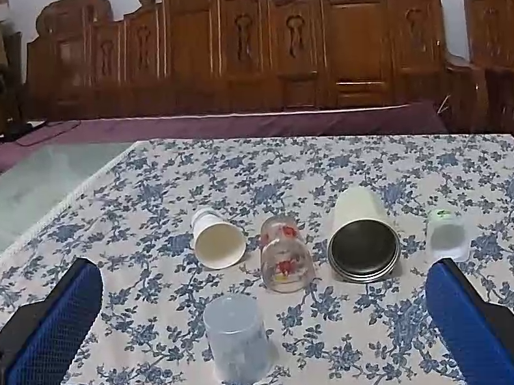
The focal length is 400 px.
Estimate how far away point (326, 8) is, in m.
1.53
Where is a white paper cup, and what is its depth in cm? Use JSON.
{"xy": [220, 243], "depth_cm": 53.8}
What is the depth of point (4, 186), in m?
0.91
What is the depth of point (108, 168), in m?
0.92
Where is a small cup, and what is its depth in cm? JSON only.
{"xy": [235, 328], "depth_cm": 33.2}
